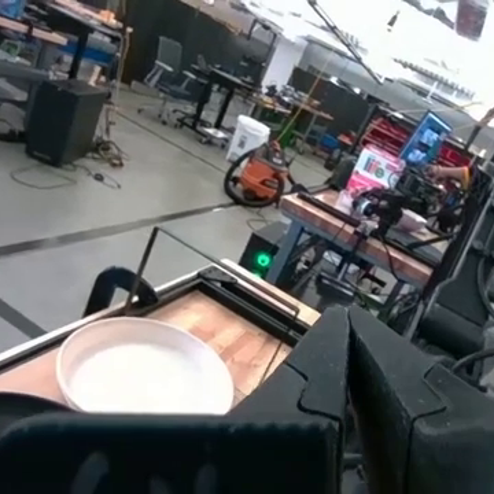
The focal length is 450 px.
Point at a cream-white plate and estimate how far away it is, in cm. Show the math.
Position in the image: (137, 368)
Endpoints: (56, 363), (225, 367)
Apparent size = √((225 − 56)² + (367 − 363)²) = 169 px
True size ≈ 18.3 cm
Distance from the camera = focal length × true size ÷ apparent size = 450 × 18.3 ÷ 169 = 48.7 cm
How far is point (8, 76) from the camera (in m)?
3.055
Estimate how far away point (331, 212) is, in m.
1.878
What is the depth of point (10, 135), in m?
3.274
